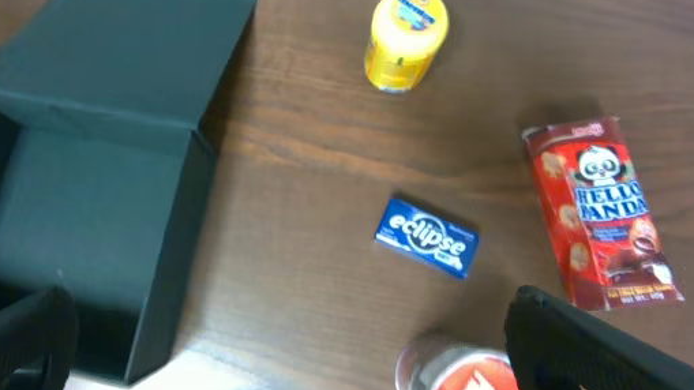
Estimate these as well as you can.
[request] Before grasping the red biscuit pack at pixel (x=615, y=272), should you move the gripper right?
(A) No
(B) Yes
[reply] B
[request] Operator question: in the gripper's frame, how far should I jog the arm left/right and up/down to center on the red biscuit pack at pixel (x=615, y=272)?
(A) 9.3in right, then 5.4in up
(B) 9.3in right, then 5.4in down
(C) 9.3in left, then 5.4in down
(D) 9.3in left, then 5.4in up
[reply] B
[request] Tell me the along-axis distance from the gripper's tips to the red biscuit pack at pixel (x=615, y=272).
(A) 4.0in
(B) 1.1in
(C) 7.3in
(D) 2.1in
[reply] C
